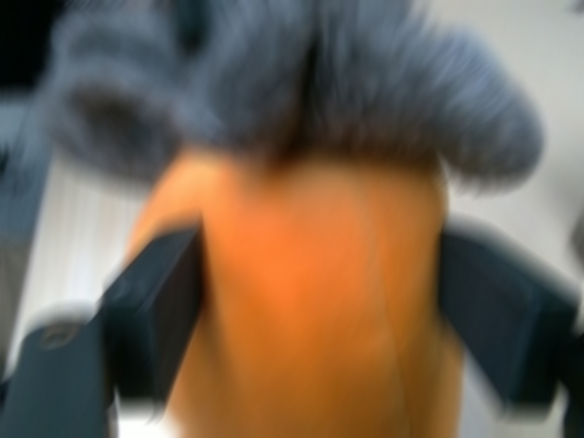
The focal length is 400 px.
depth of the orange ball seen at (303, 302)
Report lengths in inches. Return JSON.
{"result_in": 3.2}

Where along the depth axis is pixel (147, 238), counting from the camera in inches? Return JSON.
{"result_in": 3.9}

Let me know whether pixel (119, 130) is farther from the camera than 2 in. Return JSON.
{"result": true}

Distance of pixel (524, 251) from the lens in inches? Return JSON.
{"result_in": 9.4}

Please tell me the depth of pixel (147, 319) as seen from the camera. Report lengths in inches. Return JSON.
{"result_in": 2.5}

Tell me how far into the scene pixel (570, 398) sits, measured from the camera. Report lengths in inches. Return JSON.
{"result_in": 2.5}

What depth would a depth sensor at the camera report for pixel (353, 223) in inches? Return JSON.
{"result_in": 3.3}

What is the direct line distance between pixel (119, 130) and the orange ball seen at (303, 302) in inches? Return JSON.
{"result_in": 3.0}

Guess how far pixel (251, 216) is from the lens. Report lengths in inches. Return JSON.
{"result_in": 3.4}

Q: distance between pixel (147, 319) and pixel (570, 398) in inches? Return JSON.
{"result_in": 2.7}

